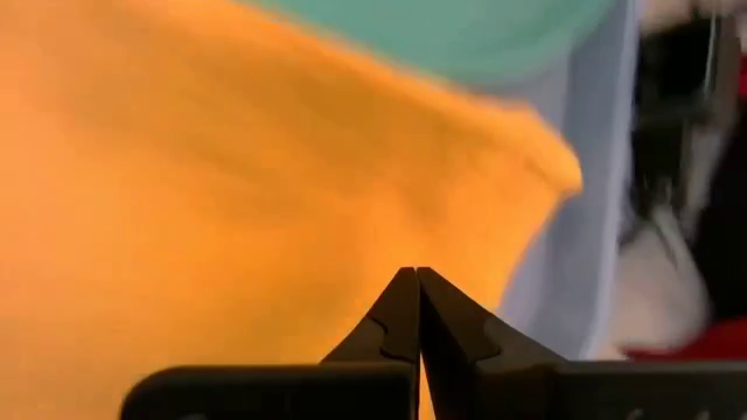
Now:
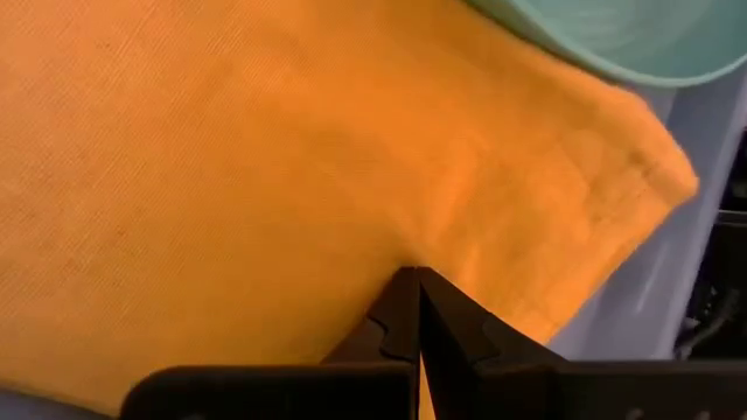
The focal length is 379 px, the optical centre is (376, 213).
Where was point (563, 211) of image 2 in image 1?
[469, 178]
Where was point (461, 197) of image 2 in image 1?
[380, 195]
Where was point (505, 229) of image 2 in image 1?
[426, 207]
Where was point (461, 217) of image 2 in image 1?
[386, 211]
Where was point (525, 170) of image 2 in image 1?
[427, 156]
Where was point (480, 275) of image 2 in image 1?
[418, 251]
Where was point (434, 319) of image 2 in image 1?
on the gripper
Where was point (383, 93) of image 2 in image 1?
[285, 138]
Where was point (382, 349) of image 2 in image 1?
on the gripper
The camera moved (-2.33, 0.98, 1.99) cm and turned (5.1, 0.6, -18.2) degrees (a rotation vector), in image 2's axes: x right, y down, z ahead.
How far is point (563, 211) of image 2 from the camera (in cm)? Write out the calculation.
In image 1: (469, 178)
Lens distortion: small
Corrected for the turn = (469, 178) rotated by (-5.1, -0.6, 18.2) degrees = (466, 241)
Shift in x = 466 - 563 = -97 px
Pixels from centre = 466 - 376 = 90 px
Depth = (focal length * move right - pixels from centre * move ahead) / shift = (379 * (-2.33) - 90 * 1.99) / (-97) = (-883.07 - 179.1) / (-97) = -1062.17 / (-97) = 11.0 cm
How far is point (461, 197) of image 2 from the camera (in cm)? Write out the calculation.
In image 1: (380, 195)
Lens distortion: small
Corrected for the turn = (380, 195) rotated by (-5.1, -0.6, 18.2) degrees = (376, 230)
Shift in x = 376 - 461 = -85 px
Pixels from centre = 376 - 376 = 0 px
Depth = (focal length * move right - pixels from centre * move ahead) / shift = (379 * (-2.33) - 0 * 1.99) / (-85) = (-883.07 - 0) / (-85) = -883.07 / (-85) = 10.4 cm
